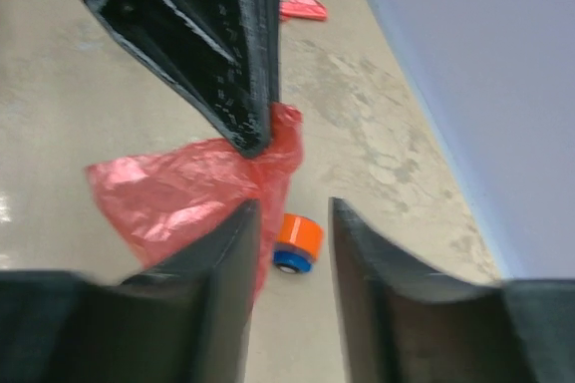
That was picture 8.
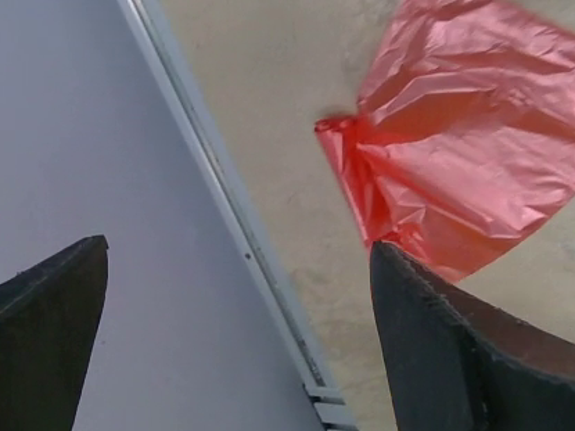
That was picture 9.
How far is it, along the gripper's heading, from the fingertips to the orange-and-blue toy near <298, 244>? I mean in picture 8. 0.104 m
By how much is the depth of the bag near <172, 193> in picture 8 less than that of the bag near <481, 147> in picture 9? 0.103 m
